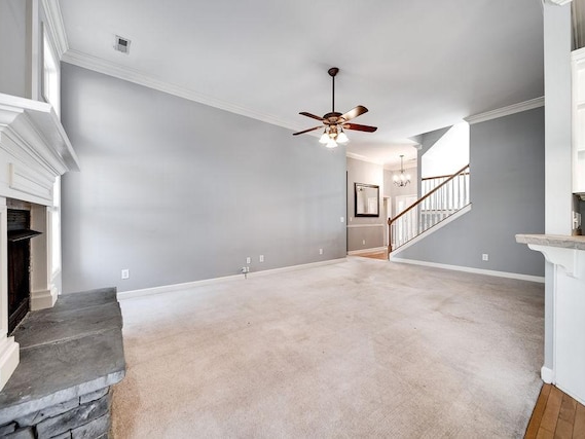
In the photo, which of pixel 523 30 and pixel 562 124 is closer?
pixel 562 124

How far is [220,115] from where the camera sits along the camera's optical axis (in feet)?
13.0

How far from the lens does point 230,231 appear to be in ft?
13.3

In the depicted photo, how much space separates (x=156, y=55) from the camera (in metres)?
2.82

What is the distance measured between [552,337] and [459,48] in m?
2.99

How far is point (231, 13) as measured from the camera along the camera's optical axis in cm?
229

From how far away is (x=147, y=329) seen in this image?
2.31m

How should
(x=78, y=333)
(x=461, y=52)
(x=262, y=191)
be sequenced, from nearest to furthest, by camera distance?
(x=78, y=333) < (x=461, y=52) < (x=262, y=191)

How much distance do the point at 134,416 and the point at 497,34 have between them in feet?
14.7

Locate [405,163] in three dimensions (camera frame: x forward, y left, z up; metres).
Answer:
(8.71, -3.79, 1.89)

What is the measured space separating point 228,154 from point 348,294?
285 cm

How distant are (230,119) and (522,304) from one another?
4.77m

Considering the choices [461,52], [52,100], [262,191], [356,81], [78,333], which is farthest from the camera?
[262,191]

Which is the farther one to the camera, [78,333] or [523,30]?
[523,30]

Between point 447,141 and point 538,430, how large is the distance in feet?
20.2

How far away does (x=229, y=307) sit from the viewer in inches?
114

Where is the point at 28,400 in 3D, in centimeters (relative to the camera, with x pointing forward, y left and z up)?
(83, 95, -65)

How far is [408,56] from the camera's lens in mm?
3045

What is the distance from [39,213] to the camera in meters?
1.71

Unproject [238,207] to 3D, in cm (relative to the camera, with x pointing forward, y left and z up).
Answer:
(416, 96, 21)

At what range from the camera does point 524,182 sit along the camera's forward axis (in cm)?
448

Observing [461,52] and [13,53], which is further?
[461,52]

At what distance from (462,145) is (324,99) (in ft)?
14.1
